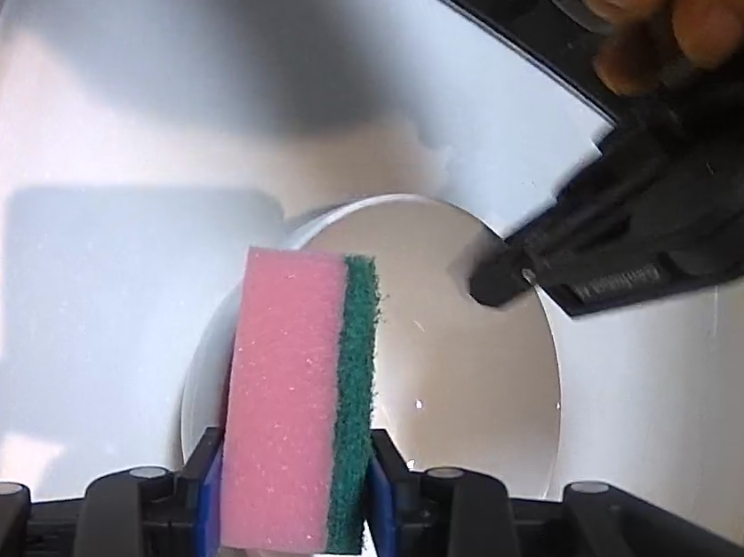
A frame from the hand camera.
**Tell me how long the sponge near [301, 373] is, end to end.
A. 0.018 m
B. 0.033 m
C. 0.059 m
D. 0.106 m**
C

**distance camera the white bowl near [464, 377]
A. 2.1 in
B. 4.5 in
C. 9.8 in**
C

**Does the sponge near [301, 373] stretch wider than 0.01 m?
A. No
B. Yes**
B

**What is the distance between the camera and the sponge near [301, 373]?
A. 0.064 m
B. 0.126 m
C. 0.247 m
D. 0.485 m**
B

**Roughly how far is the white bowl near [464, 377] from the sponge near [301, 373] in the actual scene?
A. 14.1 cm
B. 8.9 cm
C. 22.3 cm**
A

